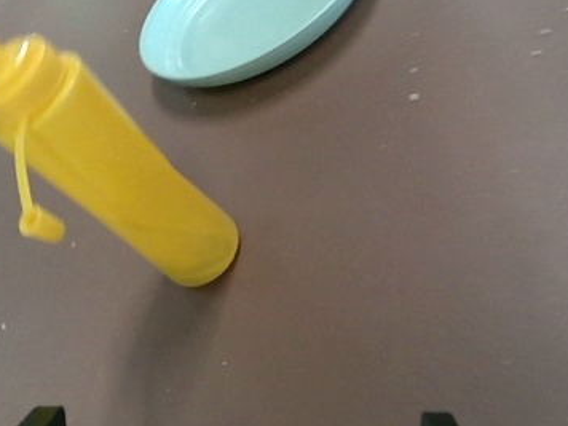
From this vantage point, how far off is the yellow squeeze bottle at (102, 166)? [millimeters] Just the number. -> 252
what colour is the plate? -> The plate is light blue.
Figure out whether the surface at (75, 15) or the surface at (220, 34) is nearer the camera. -> surface at (220, 34)
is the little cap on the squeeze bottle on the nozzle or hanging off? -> hanging off by its strap
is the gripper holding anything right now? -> no, nothing
